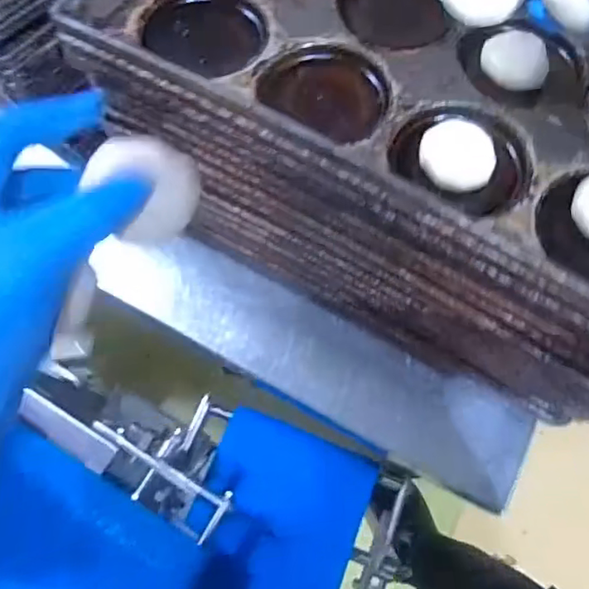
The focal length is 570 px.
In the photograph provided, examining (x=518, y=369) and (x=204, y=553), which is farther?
(x=204, y=553)

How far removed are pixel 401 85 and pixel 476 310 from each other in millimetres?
186

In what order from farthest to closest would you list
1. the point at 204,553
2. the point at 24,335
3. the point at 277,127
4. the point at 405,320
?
the point at 204,553, the point at 405,320, the point at 277,127, the point at 24,335

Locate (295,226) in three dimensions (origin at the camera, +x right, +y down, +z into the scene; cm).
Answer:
(0.4, -6.5, 51.7)

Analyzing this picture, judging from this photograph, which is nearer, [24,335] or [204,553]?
[24,335]

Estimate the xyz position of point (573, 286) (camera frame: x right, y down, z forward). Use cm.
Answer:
(16.9, -0.6, 32.8)

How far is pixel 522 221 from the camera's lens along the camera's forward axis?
0.37 metres

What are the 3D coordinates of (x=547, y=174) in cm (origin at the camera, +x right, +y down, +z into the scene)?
(18.3, -8.7, 38.3)

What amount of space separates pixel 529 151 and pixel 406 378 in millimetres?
302

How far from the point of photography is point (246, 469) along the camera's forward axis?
77.3cm

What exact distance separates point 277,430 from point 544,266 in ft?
1.72

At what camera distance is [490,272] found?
0.37 metres

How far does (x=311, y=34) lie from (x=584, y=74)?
0.23 m

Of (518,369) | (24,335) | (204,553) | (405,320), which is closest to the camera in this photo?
(24,335)

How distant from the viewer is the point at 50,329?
259 mm

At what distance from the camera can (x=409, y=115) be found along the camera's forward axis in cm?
41.3

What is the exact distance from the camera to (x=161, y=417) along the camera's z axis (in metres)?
1.36

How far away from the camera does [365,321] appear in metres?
0.62

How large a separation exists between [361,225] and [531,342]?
0.522ft

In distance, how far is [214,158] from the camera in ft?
1.61

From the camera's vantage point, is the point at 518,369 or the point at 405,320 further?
the point at 405,320

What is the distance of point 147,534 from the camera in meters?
0.71

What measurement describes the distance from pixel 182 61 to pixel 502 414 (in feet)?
1.44
